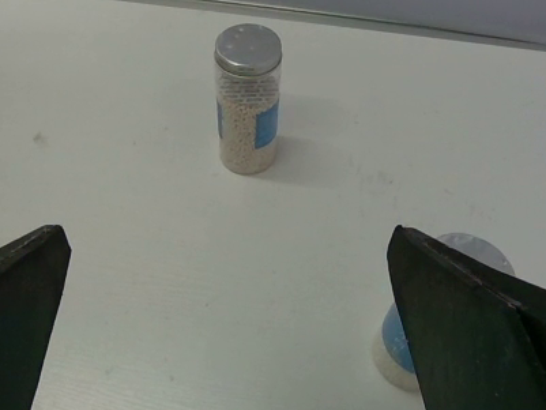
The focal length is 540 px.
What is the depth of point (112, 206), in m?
0.532
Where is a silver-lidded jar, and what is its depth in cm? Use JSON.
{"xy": [248, 53], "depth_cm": 44.6}
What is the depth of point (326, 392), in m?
0.420
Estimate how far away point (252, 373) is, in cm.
43.1
